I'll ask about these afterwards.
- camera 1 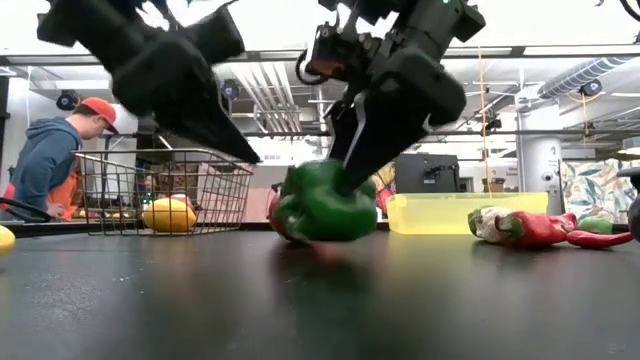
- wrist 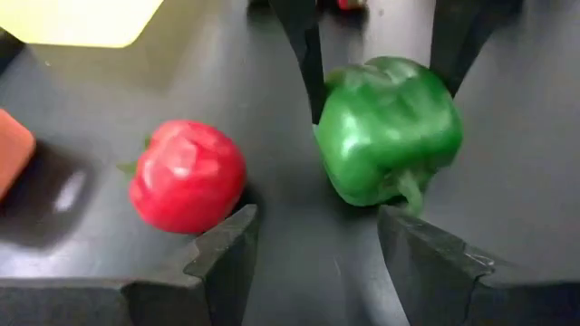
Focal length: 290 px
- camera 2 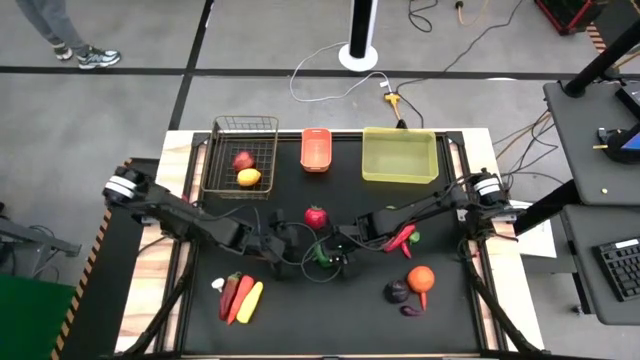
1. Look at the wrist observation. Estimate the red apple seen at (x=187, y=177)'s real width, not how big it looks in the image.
The real width of the red apple seen at (x=187, y=177) is roughly 60 mm.
